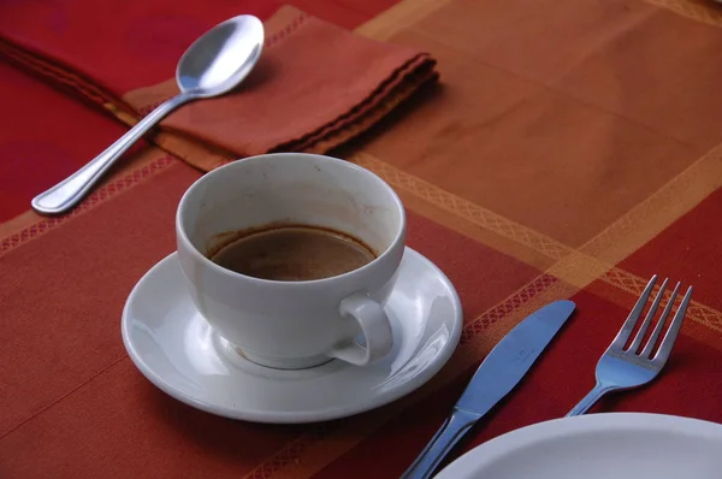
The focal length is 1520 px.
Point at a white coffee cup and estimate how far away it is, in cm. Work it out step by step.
Pixel: (306, 302)
Edge pixels: (205, 175), (388, 350)
Apparent span = sqrt((388 - 205)^2 + (350 - 175)^2) = 253 px
True span: about 10.3 cm
Depth = focal length * true span / apparent span = 1520 * 10.3 / 253 = 61.9 cm
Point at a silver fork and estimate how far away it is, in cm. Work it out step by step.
Pixel: (631, 358)
Edge pixels: (567, 417), (690, 287)
Apparent span = sqrt((690 - 567)^2 + (417 - 287)^2) = 179 px
True span: about 7.6 cm
Depth = focal length * true span / apparent span = 1520 * 7.6 / 179 = 64.5 cm
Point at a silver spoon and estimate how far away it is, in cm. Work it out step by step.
Pixel: (193, 82)
Edge pixels: (39, 212), (260, 22)
Apparent span = sqrt((260 - 39)^2 + (212 - 22)^2) = 291 px
True span: about 16.4 cm
Depth = focal length * true span / apparent span = 1520 * 16.4 / 291 = 85.7 cm
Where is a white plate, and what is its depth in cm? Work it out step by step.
Pixel: (278, 390)
Edge pixels: (129, 354), (454, 347)
Apparent span = sqrt((454 - 129)^2 + (354 - 347)^2) = 325 px
True span: about 13.5 cm
Depth = focal length * true span / apparent span = 1520 * 13.5 / 325 = 63.1 cm
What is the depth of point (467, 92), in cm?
86.2
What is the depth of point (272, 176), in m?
0.667
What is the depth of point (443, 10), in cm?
94.6
